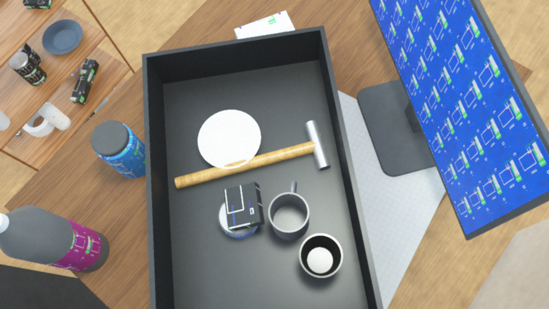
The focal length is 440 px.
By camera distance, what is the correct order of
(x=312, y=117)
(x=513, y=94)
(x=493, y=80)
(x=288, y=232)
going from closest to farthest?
(x=513, y=94), (x=493, y=80), (x=288, y=232), (x=312, y=117)

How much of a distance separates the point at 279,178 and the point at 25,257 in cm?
49.6

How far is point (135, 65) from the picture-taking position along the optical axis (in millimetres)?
2122

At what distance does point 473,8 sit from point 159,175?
64.8 centimetres

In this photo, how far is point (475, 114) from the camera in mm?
655

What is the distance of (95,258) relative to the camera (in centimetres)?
89.1

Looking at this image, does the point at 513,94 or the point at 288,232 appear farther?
the point at 288,232

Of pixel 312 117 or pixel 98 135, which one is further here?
pixel 312 117

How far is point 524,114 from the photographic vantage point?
1.759 ft

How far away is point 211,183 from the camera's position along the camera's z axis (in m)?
0.974

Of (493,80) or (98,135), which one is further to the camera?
(98,135)

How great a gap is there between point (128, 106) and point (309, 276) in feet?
1.893

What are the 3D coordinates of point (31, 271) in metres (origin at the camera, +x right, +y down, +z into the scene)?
(-0.678, 0.327, 1.238)

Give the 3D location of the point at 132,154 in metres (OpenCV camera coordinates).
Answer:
(-0.288, -0.001, 0.898)

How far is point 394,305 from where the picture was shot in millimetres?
1668

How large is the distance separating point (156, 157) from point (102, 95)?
101.7cm

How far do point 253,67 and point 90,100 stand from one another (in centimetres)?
101.4

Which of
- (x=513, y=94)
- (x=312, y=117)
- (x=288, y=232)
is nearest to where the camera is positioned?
(x=513, y=94)

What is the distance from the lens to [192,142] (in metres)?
1.012

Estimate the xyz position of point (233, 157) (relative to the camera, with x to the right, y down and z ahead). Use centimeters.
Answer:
(-9.0, 0.6, 98.4)

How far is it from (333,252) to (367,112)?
32.6 centimetres

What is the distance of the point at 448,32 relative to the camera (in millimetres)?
672

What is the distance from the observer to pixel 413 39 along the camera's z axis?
81.0 cm
